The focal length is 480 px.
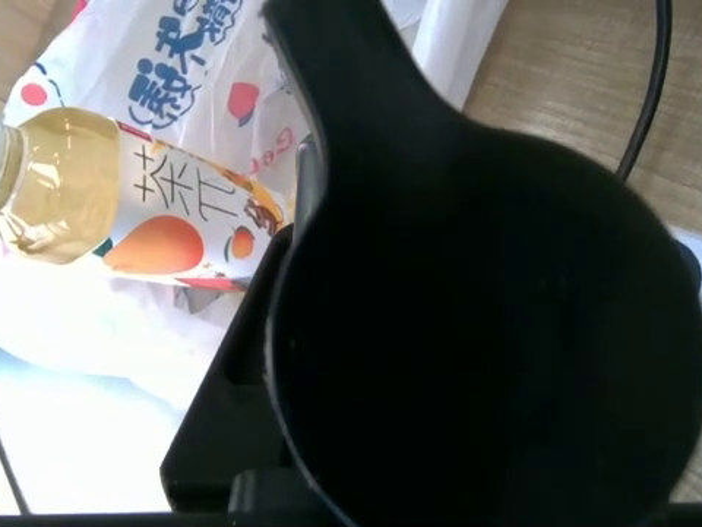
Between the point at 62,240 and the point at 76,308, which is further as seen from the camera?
the point at 76,308

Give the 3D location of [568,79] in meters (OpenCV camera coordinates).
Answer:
(0.107, -0.091, 0.237)

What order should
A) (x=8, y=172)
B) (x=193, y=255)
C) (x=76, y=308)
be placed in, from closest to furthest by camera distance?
1. (x=8, y=172)
2. (x=193, y=255)
3. (x=76, y=308)

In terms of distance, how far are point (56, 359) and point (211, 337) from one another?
89mm

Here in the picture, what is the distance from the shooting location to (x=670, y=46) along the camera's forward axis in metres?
0.217

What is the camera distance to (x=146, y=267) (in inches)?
8.63

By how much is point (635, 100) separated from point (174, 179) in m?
0.212

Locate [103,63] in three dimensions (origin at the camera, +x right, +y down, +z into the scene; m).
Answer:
(-0.138, -0.111, 0.261)

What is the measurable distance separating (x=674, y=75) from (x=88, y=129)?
25.4cm

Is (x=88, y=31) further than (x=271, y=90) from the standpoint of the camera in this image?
No

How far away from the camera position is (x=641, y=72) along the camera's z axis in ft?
0.715

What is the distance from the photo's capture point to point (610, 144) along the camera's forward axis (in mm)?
217

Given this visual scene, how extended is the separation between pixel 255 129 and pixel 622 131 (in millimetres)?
222

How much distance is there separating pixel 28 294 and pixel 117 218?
122mm

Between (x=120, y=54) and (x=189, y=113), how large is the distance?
0.062 metres

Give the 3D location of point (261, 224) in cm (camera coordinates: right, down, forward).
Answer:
(-5.0, -2.1, 26.3)

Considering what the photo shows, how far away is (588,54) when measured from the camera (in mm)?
235

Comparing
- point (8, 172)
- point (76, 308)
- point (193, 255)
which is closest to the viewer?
point (8, 172)

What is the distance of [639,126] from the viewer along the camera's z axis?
0.676 ft

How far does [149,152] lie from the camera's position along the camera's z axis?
0.210m

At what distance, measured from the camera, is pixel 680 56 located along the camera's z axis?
0.214 m

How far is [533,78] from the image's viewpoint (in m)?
0.247
